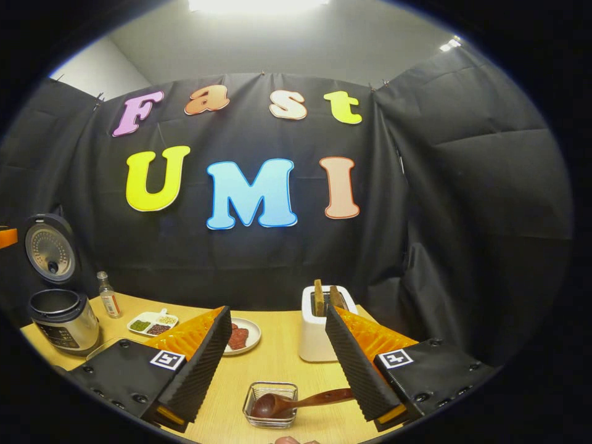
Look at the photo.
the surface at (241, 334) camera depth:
473 mm
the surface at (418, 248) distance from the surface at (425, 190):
286 mm
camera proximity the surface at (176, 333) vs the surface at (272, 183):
the surface at (176, 333)
